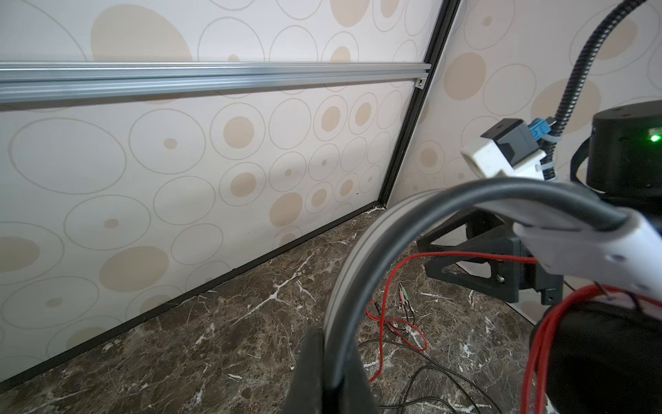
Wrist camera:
Q: please estimate depth for the spot at pixel (111,143)
(A) 0.324 metres
(B) 0.572 metres
A: A
Q: What's the camera's distance to the spot at pixel (96,204)?
(A) 1.486 metres
(B) 0.352 metres
(C) 0.171 metres
(D) 0.723 metres
A: B
Q: I'm trying to tell which is farther from the camera, the spot at pixel (163,77) or the spot at pixel (456,82).
(A) the spot at pixel (163,77)
(B) the spot at pixel (456,82)
A: B
Q: Can you tell how far the spot at pixel (127,136) is from the camera?
(A) 0.331 metres
(B) 0.692 metres
A: A
